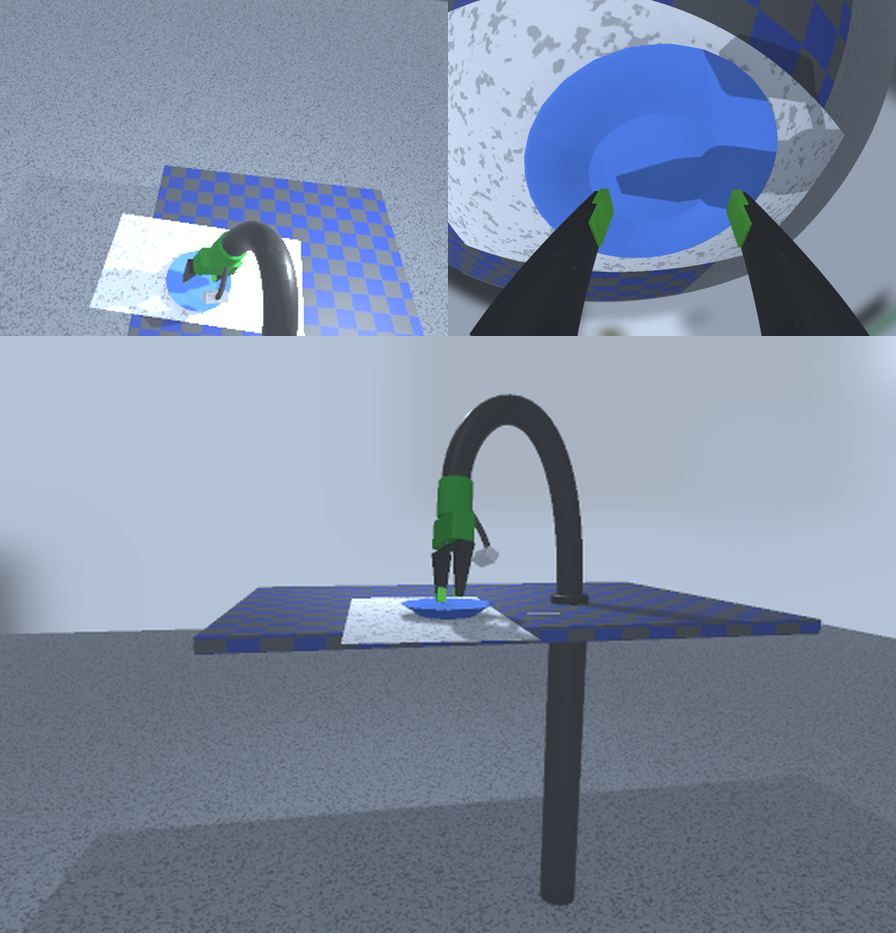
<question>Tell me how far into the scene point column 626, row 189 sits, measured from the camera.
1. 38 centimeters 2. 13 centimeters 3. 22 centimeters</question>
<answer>2</answer>
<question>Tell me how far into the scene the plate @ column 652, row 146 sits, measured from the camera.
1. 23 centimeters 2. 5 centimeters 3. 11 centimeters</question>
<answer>3</answer>
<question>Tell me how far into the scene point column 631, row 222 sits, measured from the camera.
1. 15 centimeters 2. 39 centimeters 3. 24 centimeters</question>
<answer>1</answer>
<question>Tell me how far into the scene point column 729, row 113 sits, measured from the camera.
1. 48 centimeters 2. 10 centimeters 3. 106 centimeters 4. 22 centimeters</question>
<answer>2</answer>
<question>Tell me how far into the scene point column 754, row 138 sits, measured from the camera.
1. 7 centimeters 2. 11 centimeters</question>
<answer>2</answer>
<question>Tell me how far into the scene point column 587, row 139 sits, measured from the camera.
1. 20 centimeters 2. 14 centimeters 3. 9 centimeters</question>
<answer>3</answer>
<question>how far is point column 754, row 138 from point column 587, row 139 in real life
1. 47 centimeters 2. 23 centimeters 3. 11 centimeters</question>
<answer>3</answer>
